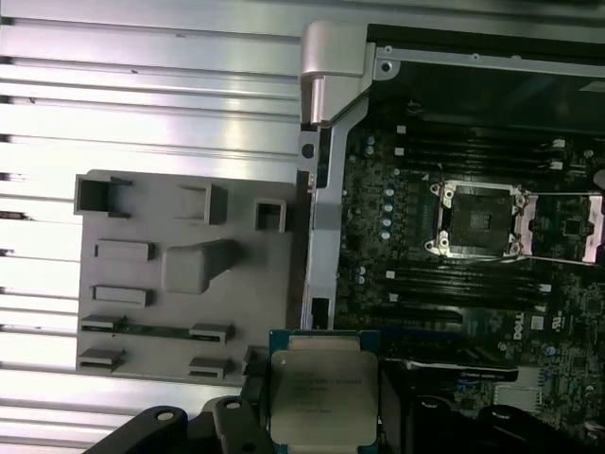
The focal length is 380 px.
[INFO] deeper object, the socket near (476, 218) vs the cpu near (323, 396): the socket
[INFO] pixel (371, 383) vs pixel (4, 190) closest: pixel (371, 383)
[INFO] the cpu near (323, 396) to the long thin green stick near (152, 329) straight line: 0.286 m
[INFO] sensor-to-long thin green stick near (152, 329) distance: 0.378 m
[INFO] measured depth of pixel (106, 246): 0.369 m
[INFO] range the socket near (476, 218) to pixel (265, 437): 0.333 m
